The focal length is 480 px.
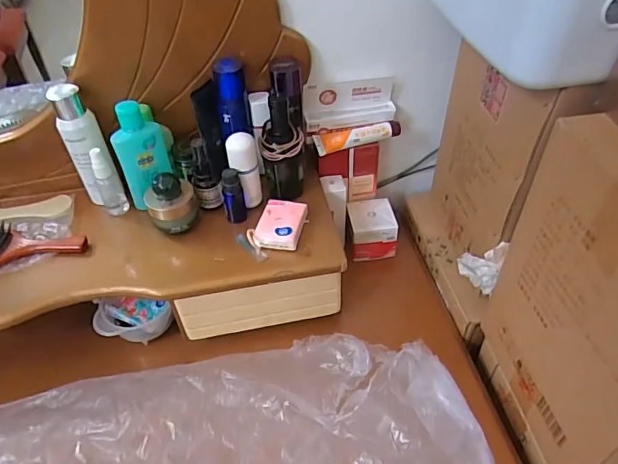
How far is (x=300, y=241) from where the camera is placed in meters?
0.619

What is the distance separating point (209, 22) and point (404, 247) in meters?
0.460

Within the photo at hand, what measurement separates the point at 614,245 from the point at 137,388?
1.763ft

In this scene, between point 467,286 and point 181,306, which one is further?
point 467,286

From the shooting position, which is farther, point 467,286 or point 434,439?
point 467,286

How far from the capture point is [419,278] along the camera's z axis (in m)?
0.774

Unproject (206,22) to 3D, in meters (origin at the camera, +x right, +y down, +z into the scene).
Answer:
(-0.125, -0.257, 0.587)

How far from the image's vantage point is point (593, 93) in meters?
0.441

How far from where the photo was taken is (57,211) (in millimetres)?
671

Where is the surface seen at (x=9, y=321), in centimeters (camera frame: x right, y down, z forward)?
(-34.7, 10.4, 55.7)

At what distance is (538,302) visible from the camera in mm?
500

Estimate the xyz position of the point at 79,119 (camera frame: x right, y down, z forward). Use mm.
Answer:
(-287, -141, 602)

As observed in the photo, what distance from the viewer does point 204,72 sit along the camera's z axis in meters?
0.628

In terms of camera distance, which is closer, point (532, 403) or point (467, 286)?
point (532, 403)

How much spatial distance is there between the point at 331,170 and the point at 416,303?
25.0 cm

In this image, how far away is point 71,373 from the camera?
71.0 cm

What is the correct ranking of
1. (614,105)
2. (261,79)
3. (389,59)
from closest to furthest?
(614,105) < (261,79) < (389,59)

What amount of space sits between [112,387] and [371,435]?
0.326 metres

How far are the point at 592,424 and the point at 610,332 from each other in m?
0.105

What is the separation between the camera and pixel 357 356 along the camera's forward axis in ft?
2.014

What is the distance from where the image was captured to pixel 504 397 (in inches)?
24.29

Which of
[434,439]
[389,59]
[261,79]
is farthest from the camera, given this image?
[389,59]

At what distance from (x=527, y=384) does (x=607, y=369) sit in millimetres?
154
